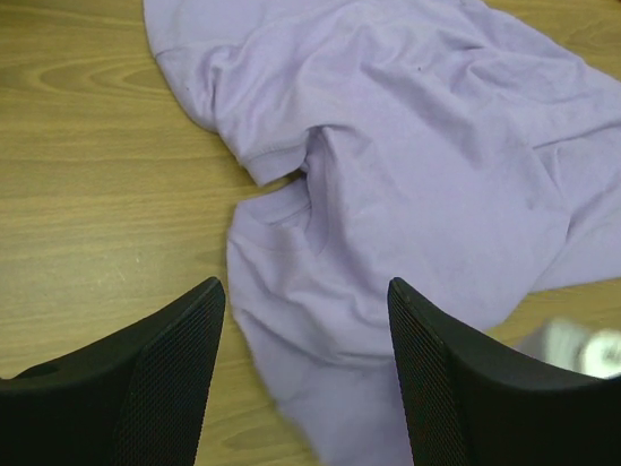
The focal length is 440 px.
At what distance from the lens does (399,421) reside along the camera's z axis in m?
0.35

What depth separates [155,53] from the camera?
1.160 ft

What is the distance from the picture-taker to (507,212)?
0.43 m

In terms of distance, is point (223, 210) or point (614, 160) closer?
point (223, 210)

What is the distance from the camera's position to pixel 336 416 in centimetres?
34.2

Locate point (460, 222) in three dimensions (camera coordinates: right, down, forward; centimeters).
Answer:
(14.1, -1.0, 41.0)

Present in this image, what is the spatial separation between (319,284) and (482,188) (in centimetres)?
20.4

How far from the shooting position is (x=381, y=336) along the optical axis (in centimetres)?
33.1

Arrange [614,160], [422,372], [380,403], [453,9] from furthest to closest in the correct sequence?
[614,160], [453,9], [380,403], [422,372]

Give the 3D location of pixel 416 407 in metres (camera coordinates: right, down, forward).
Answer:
(0.026, 0.042, 0.106)

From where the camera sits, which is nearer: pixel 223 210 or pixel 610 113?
pixel 223 210

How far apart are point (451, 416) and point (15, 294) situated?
0.31 m

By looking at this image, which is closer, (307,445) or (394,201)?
(307,445)

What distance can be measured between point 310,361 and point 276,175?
0.14 m

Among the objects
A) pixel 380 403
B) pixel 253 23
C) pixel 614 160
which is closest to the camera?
pixel 380 403

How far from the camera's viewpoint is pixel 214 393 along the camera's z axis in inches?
12.69

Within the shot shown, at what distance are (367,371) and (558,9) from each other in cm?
47.5

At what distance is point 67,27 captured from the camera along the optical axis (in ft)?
1.11

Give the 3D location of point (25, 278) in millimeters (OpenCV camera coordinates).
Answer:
(-192, 31, 301)

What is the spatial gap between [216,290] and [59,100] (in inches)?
10.59

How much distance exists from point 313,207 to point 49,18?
0.25 metres

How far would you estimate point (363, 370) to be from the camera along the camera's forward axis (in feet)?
1.16

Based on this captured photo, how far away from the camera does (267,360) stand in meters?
0.33
